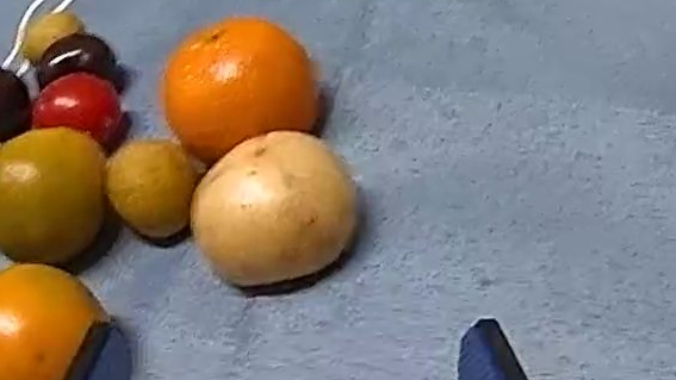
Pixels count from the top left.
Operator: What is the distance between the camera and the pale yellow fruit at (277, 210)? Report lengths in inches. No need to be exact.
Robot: 7 inches, roughly.
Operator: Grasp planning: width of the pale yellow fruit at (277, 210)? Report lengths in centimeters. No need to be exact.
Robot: It's about 4 centimeters across.
